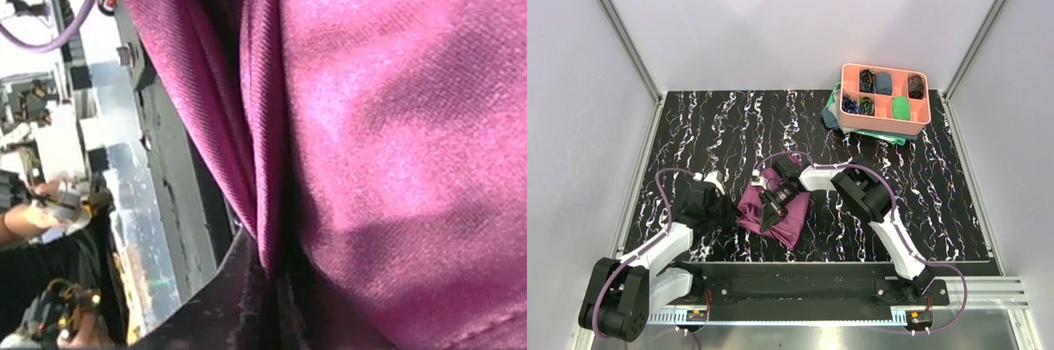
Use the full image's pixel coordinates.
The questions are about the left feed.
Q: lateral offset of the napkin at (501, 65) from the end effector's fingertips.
3.0 centimeters to the right, more or less.
